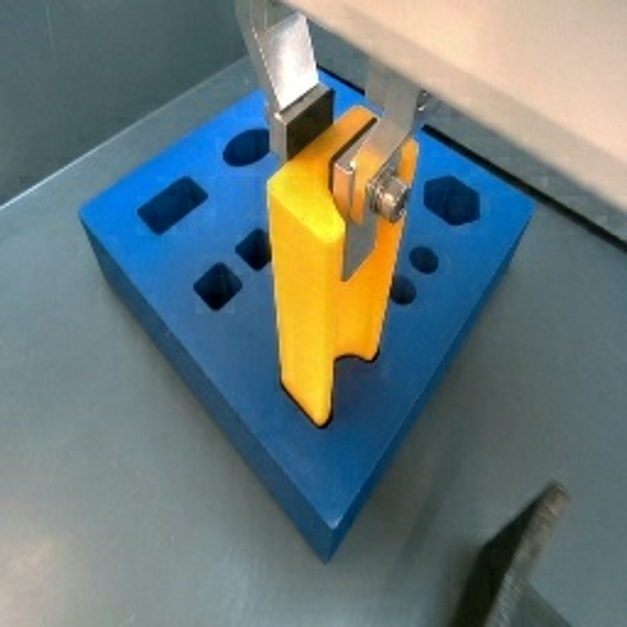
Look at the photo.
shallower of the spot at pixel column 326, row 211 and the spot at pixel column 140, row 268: spot at pixel column 326, row 211
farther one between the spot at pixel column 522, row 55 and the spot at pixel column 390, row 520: spot at pixel column 390, row 520
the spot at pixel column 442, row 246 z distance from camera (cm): 24.5
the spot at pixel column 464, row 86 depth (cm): 7.0
